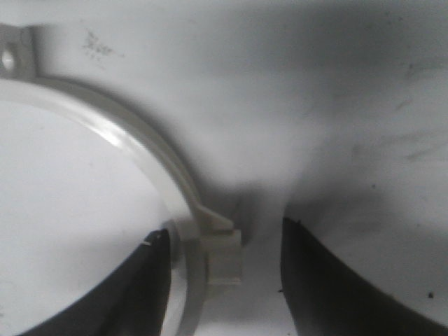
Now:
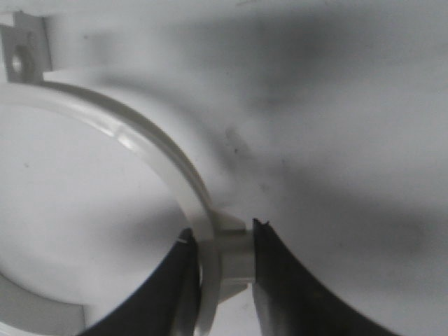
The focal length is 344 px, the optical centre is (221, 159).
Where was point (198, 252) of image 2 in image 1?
on the gripper
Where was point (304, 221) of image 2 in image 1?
out of view
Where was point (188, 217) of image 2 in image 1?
moved
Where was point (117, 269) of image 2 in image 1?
out of view
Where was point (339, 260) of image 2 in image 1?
out of view
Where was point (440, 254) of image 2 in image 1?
out of view
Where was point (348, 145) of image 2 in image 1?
out of view
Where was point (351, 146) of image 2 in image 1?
out of view
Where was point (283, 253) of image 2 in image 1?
on the gripper
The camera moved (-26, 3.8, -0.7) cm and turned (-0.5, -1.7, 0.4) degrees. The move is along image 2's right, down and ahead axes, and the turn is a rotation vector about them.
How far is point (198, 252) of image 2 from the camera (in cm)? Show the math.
In image 1: it moves with the camera, so can't triangulate
Depth by eye ≈ 10.2 cm
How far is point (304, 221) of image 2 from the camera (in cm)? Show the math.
In image 1: out of view, so can't triangulate
Depth by eye ≈ 15.8 cm
